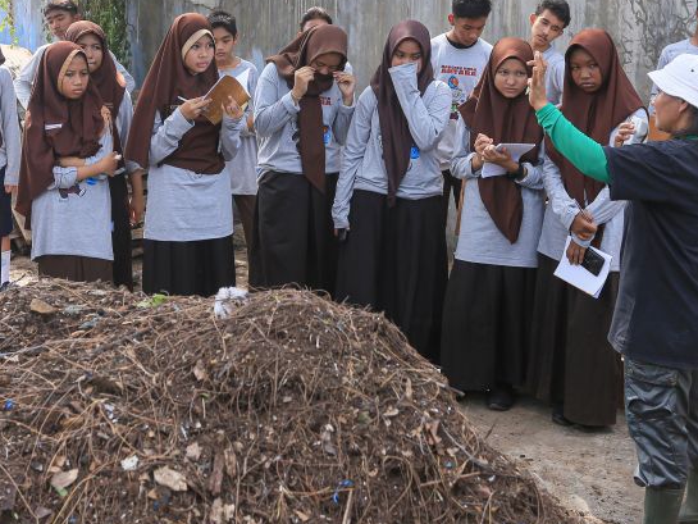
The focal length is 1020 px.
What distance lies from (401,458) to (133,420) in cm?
84

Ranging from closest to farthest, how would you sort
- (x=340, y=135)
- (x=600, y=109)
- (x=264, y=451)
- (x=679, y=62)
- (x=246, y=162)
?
1. (x=264, y=451)
2. (x=679, y=62)
3. (x=600, y=109)
4. (x=340, y=135)
5. (x=246, y=162)

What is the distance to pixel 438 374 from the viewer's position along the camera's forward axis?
3614 millimetres

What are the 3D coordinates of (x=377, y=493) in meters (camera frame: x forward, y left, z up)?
(3.10, -0.09, -0.70)

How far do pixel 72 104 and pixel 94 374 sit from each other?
248 centimetres

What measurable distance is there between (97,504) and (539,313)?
10.1 ft

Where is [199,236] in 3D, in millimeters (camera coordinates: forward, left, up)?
(5679, 837, 143)

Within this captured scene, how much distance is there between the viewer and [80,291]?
13.4 ft

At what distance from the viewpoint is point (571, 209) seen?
16.5ft

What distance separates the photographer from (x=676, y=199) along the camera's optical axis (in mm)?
3621

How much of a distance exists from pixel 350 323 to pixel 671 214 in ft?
4.03

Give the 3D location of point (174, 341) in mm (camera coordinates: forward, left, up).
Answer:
(3428, 587, -267)

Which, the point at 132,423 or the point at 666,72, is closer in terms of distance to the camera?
the point at 132,423

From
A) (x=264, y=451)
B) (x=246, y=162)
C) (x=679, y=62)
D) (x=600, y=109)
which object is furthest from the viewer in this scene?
(x=246, y=162)

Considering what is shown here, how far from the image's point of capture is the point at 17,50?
389 inches

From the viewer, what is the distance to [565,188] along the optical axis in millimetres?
5174

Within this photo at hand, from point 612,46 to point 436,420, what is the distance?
245 cm

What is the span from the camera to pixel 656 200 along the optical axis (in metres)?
3.62

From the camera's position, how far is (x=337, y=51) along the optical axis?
5.71 m

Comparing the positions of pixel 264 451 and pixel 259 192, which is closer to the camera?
pixel 264 451

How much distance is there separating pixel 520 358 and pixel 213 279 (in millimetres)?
1779

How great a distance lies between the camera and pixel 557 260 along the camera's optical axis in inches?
209

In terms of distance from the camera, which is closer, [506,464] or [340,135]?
[506,464]
